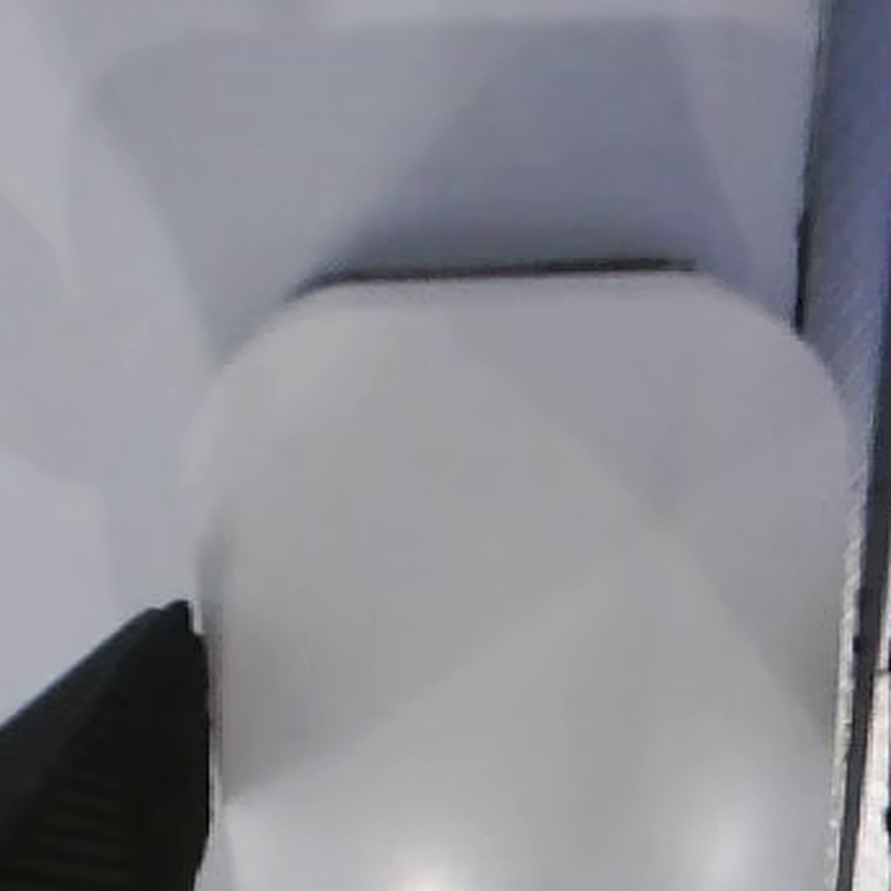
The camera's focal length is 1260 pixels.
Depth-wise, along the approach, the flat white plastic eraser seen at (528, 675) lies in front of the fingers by 0.5 centimetres.
